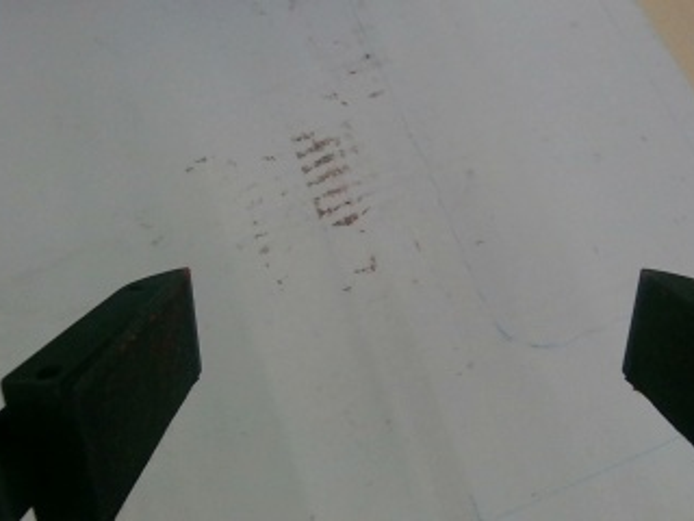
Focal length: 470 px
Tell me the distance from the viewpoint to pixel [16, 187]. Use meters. 0.314 m
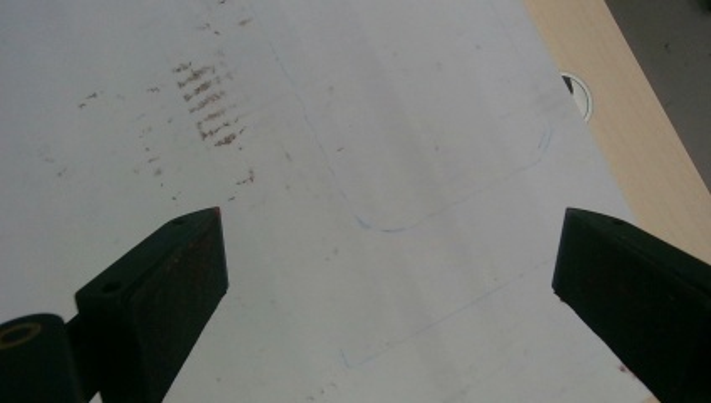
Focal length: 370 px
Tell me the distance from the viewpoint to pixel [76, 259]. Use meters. 0.259 m
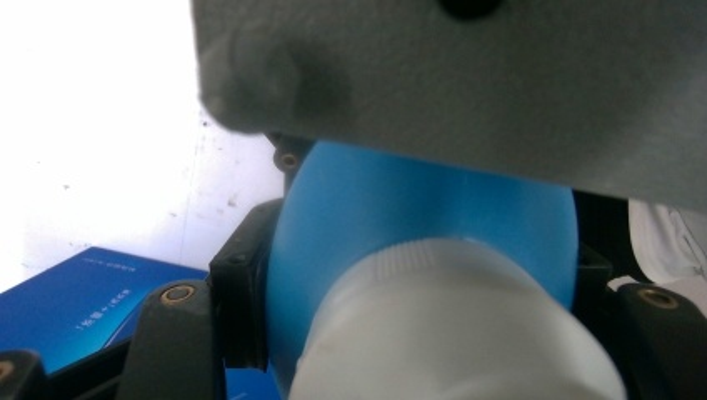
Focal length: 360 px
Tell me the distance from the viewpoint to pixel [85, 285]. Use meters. 0.299 m
